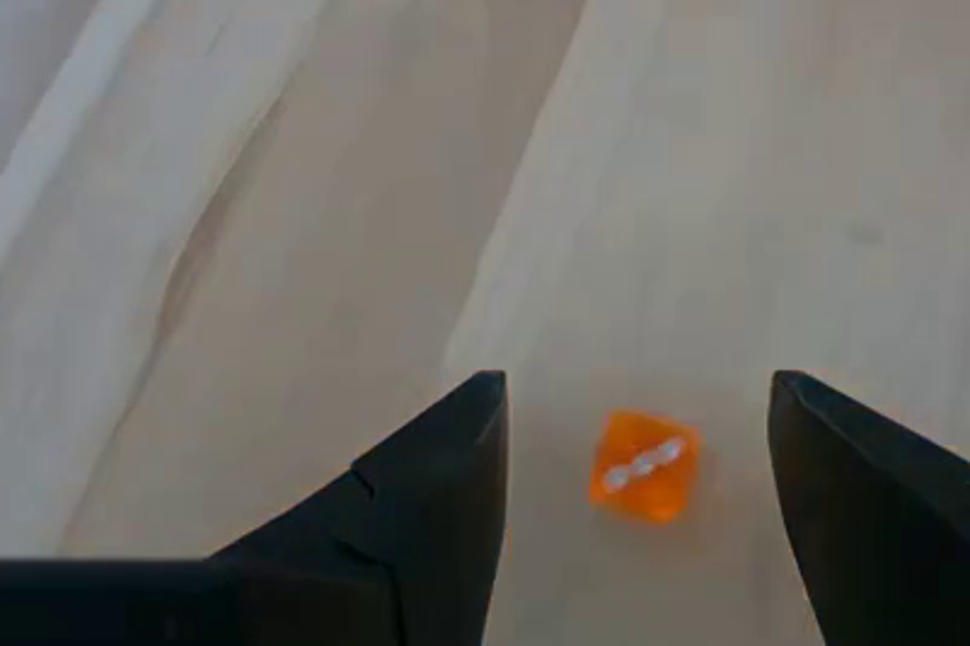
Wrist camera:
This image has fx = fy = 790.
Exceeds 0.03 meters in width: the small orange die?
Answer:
No
